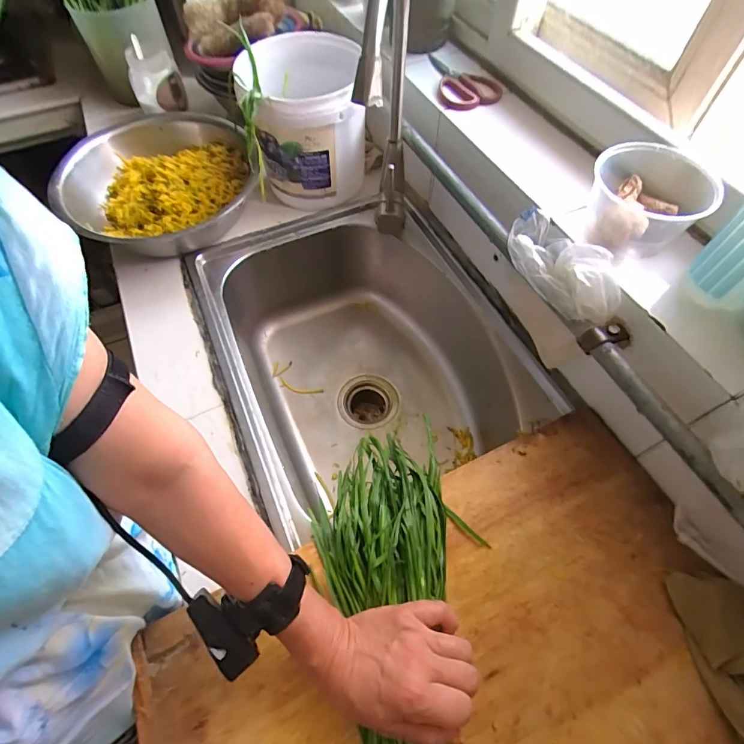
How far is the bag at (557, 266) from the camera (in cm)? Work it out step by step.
Endpoints: (508, 236), (620, 303)
Actual size: about 14.1 cm
Size in pixels = sqrt((620 - 508)^2 + (303 - 236)^2) = 131 px
Focal length: about 410 px
Depth = focal length * actual size / size in pixels = 410 * 14.1 / 131 = 44.1 cm
